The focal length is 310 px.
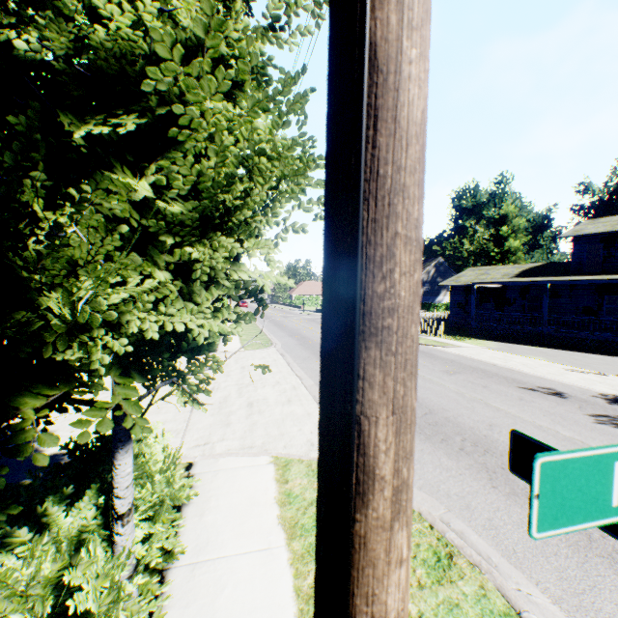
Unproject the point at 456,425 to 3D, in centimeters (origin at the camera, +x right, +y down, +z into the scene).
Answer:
(339, 268, 711)

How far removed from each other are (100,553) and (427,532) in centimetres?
344

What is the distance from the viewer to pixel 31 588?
6.72 feet

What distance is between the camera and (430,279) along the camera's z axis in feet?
200

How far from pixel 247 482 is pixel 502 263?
46.0 m

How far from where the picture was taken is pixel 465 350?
1764 cm

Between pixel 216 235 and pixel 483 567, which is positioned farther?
pixel 483 567

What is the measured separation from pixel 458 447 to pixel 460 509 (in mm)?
1950

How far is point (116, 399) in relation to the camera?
191 centimetres

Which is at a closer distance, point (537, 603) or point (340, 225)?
point (340, 225)

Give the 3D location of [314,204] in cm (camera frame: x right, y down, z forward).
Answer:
(3, -64, 190)

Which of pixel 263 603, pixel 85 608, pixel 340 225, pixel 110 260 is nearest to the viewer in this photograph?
pixel 340 225

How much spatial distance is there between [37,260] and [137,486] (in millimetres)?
2832

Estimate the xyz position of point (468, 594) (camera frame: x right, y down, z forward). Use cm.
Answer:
(153, 273, 295)

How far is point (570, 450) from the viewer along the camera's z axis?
2.19 ft

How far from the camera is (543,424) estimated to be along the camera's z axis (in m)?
7.31

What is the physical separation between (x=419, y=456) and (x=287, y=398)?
3.94m

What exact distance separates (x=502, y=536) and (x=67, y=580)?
4497 millimetres

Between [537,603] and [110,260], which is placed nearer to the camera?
[110,260]

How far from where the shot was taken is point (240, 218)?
6.64 feet

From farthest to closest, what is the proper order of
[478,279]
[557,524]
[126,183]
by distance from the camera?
[478,279] → [126,183] → [557,524]

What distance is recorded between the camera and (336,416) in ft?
2.02

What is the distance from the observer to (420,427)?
22.8ft
